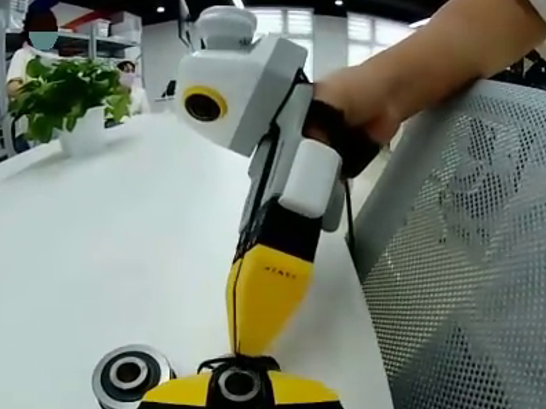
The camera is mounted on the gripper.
- Which would the camera see as farther away: the surface at x=330, y=42 or the surface at x=370, y=276? Answer in a sentence.
- Of the pair the surface at x=330, y=42 and the surface at x=370, y=276, the one farther out is the surface at x=330, y=42.
- Guess how far the surface at x=272, y=259 is from the lens. Report lengths in cm. Answer in a sentence.
- Measured from the camera, the surface at x=272, y=259 is 11.6 cm away.
- How far is the surface at x=330, y=42 to the surface at x=370, y=276, in cm? Answer in a sentence.
- The Euclidean distance from the surface at x=330, y=42 to the surface at x=370, y=276 measures 599.1 cm.
- Checking: how far is the surface at x=317, y=294 from my camera right now, in cm? Answer in a sentence.
- The scene depth at the surface at x=317, y=294 is 20.2 cm.
- Depth to the surface at x=469, y=398, please. Report lengths in cm. Answer in a sentence.
- The surface at x=469, y=398 appears at a camera distance of 10.4 cm.
